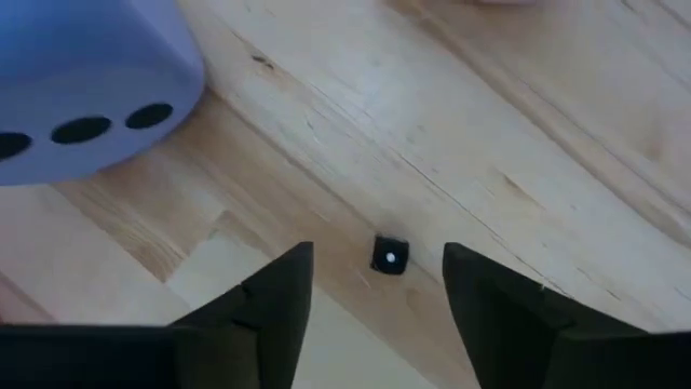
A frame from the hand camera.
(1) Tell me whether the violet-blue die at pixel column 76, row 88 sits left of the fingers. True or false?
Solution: true
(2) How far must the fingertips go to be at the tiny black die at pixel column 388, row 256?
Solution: 30 mm, roughly.
